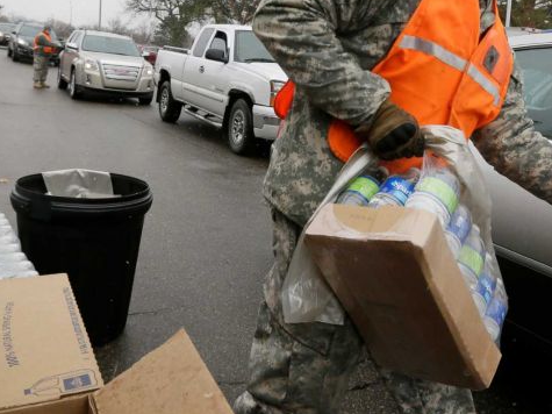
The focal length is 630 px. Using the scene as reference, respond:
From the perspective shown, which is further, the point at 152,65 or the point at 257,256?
the point at 152,65

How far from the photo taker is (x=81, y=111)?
12.7 meters

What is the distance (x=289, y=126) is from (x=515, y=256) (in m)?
1.24

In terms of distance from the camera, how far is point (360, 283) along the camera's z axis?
1434 millimetres

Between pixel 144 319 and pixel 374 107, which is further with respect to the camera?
pixel 144 319

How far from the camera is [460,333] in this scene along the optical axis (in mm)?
1358

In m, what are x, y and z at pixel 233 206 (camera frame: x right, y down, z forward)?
(-0.41, -0.01, 6.22)

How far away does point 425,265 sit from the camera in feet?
4.06

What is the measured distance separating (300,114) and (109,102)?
45.0ft

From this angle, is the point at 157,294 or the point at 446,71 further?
the point at 157,294

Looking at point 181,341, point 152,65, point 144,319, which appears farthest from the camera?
point 152,65

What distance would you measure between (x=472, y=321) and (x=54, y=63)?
2934 centimetres

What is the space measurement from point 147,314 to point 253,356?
1.94 metres

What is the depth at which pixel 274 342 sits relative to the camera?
180 cm

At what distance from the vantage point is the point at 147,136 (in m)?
10.2

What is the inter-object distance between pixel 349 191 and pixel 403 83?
14.2 inches

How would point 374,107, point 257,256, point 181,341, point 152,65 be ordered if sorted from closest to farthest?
point 181,341 < point 374,107 < point 257,256 < point 152,65

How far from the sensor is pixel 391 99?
66.1 inches

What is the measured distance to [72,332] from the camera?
148cm

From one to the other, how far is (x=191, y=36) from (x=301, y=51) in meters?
41.4

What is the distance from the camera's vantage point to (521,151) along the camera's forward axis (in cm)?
206

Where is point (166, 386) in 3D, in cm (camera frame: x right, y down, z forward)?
(-20, 33, 119)

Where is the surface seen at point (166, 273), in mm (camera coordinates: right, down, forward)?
(-726, 443, 4305)
